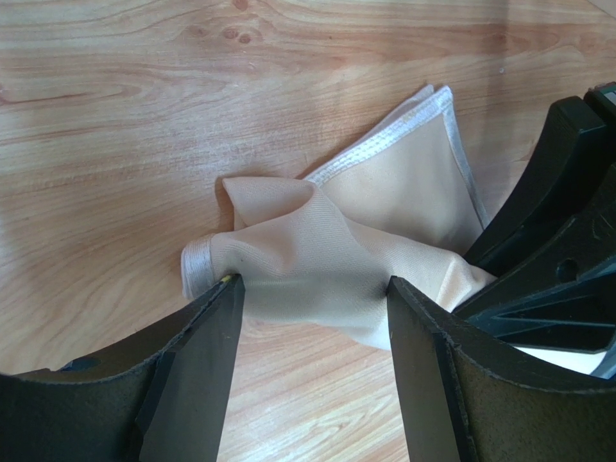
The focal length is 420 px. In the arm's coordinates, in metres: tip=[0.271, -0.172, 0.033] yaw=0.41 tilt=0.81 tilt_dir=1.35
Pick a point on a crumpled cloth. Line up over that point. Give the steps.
Crumpled cloth: pixel (324, 246)
Spot straight below the gripper: (313, 287)
Error right in the picture ≈ 0.005 m
Error up in the picture ≈ 0.015 m
Picture right, in the arm's axes = (cos(yaw), sin(yaw)) = (cos(0.41), sin(0.41)) = (0.917, 0.399)
Picture up, in the arm's axes = (-sin(yaw), cos(yaw)) = (-0.399, 0.917)
Move = error right × picture right + error up × picture up = 0.005 × (0.917, 0.399) + 0.015 × (-0.399, 0.917) = (-0.001, 0.016) m
Target = tip + move = (0.271, -0.172) + (-0.001, 0.016) = (0.270, -0.156) m
Length of the move = √((-0.001)² + 0.016²) = 0.016 m
Lined up to begin with (within 0.02 m)? 0.016 < 0.02, so yes
